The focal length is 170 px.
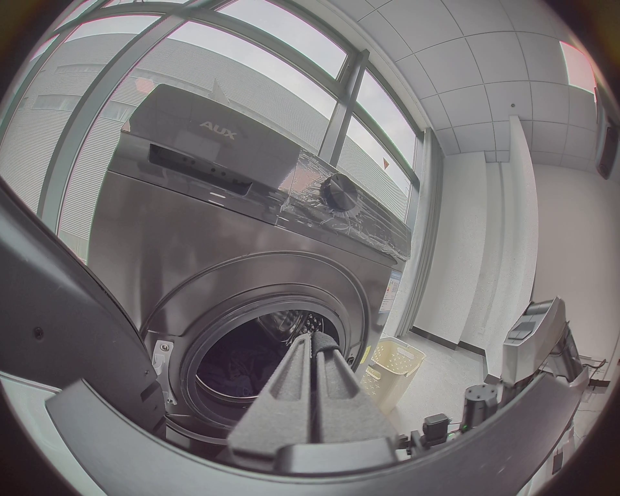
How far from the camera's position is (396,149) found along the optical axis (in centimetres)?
154.3

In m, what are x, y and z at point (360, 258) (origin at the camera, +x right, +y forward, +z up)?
(0.093, 0.304, -0.020)

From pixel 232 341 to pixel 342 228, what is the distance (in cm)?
43.8

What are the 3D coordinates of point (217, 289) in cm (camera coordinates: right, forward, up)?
(-11.4, 18.7, -5.2)

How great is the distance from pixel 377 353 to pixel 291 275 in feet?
3.014

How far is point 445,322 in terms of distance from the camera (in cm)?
167.3

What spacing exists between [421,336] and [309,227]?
257.4 cm

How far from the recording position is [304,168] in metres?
0.219

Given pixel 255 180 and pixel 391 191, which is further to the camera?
pixel 391 191

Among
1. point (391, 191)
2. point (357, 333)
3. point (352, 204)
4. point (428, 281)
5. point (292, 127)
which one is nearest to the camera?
point (352, 204)

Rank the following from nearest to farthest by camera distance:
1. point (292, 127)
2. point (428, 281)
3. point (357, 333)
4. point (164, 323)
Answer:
point (164, 323) < point (357, 333) < point (292, 127) < point (428, 281)

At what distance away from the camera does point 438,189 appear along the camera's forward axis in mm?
1919

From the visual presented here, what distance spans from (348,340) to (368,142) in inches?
65.06

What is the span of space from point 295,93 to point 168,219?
130.5 cm

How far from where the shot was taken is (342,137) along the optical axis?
1.042m

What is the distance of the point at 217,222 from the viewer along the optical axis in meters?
0.172

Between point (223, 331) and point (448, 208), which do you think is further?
point (448, 208)

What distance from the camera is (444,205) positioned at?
1.981 meters

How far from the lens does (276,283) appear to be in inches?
9.13

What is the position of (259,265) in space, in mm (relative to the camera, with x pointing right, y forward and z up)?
(-65, 211, -24)

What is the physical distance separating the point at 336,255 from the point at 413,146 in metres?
2.554

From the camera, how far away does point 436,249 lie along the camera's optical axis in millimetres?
1998

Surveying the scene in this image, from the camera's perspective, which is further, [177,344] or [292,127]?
[292,127]
